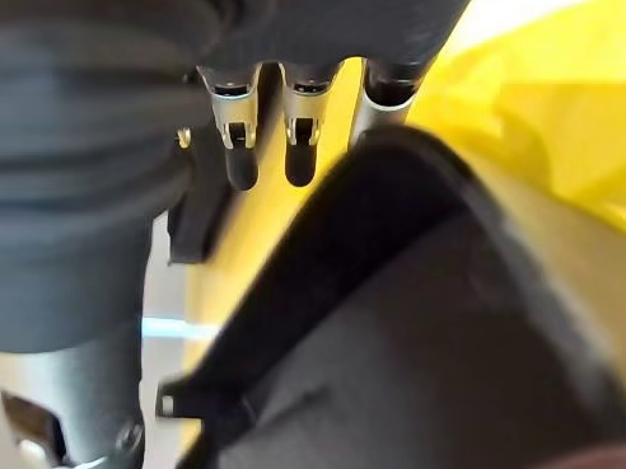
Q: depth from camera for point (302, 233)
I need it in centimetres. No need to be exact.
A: Approximately 17 centimetres
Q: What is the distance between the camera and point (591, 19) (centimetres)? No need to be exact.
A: Approximately 13 centimetres
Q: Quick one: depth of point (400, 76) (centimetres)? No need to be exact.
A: Approximately 12 centimetres
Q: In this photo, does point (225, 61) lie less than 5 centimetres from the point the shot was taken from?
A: No
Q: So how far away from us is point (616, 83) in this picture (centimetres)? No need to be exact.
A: Approximately 12 centimetres
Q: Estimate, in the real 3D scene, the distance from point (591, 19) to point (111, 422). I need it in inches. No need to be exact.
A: Approximately 7 inches
